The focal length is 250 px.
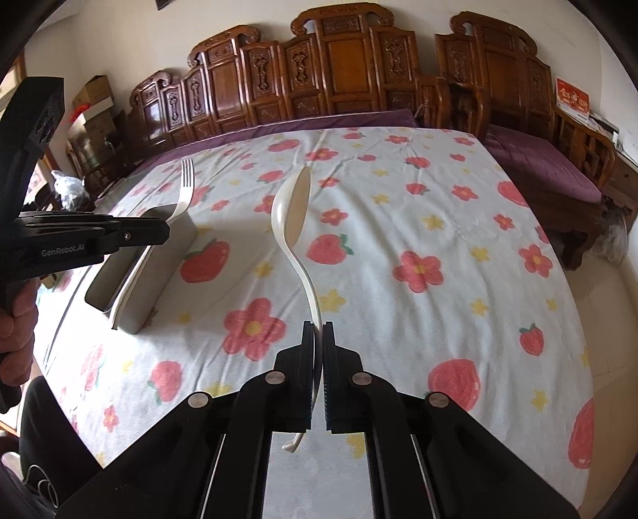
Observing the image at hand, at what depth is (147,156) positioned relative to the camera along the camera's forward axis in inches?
57.34

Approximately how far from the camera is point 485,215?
0.281 metres

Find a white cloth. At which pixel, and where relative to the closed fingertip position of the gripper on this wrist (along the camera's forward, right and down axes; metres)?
[439, 224], offset (0.154, 0.154, -0.094)

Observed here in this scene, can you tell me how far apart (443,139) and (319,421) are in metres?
0.595

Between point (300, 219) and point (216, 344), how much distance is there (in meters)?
0.162

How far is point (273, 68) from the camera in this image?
0.961m

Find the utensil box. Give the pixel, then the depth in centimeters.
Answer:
(160, 272), 28.5 centimeters

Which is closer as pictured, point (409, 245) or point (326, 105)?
point (409, 245)

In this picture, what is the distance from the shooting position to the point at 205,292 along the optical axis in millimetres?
276

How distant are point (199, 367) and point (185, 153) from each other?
1359 mm

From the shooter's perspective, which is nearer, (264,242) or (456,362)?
(456,362)

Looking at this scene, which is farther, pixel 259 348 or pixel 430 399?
pixel 259 348

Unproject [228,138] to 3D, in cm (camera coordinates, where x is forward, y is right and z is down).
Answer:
(110.2, -47.0, -68.7)

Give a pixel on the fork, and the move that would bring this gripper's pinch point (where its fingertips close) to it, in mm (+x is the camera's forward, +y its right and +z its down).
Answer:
(186, 188), offset (55, -116, -107)

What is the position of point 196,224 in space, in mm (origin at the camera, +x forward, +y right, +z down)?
(381, -207, -77)

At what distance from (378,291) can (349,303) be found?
0.031 m

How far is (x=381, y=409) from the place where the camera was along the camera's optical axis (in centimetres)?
6.4

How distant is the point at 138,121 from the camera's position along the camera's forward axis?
4.185ft

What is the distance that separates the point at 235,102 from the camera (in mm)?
1118

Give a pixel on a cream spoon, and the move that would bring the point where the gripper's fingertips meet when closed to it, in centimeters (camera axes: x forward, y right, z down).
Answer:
(293,212), offset (1.1, -1.5, -7.0)

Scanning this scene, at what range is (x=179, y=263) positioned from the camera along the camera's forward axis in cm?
32.2
